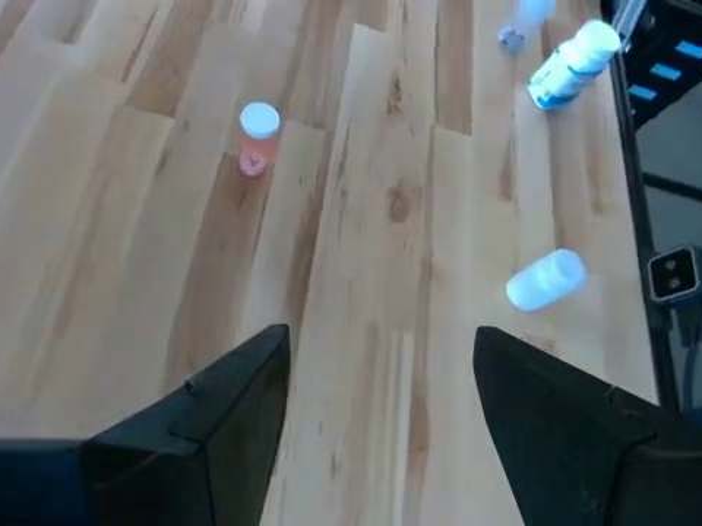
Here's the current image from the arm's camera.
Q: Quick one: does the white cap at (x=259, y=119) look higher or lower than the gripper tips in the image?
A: higher
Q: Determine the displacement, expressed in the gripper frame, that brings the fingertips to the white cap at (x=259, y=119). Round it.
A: left by 7cm, up by 4cm, forward by 25cm
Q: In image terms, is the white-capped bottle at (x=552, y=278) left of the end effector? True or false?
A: false
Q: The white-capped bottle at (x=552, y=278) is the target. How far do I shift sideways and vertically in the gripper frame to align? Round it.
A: right by 14cm, down by 7cm
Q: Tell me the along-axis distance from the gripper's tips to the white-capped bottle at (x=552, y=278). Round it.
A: around 24cm
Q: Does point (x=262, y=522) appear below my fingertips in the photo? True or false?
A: true
